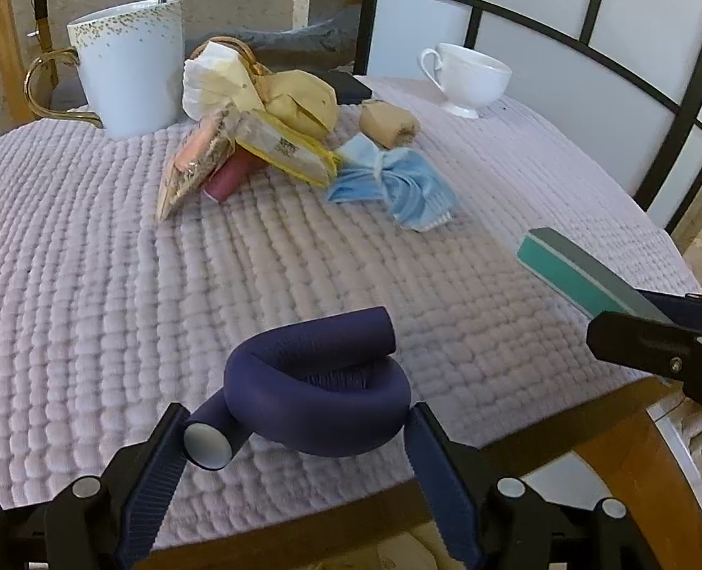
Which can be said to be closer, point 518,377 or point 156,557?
point 156,557

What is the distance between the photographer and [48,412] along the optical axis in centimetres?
11.9

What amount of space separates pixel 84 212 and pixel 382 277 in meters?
0.190

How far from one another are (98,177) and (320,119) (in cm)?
16.5

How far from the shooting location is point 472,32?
63.9cm

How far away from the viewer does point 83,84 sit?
0.712 feet

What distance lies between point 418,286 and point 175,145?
210 mm

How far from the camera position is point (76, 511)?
2.01 inches

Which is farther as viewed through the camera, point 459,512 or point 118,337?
point 118,337

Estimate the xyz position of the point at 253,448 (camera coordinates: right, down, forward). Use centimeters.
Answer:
(-3.5, 6.0, 13.0)

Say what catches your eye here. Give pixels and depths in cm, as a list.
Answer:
- gold-handled mug [130, 72]: 21.5 cm
- quilted table [49, 298]: 15.5 cm
- blue face mask [394, 185]: 20.8 cm
- tan paper wad [388, 122]: 27.8 cm
- coiled dark purple foam roller [331, 405]: 9.7 cm
- white teacup [466, 75]: 34.2 cm

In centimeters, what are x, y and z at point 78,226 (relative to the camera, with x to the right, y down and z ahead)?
(-16.4, -4.0, 19.3)

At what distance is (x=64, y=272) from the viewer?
0.167 metres

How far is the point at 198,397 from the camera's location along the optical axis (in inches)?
5.48

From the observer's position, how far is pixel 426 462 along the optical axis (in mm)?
93

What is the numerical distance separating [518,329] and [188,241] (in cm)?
18.3

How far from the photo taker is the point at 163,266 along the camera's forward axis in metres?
0.181

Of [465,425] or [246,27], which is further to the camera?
[246,27]
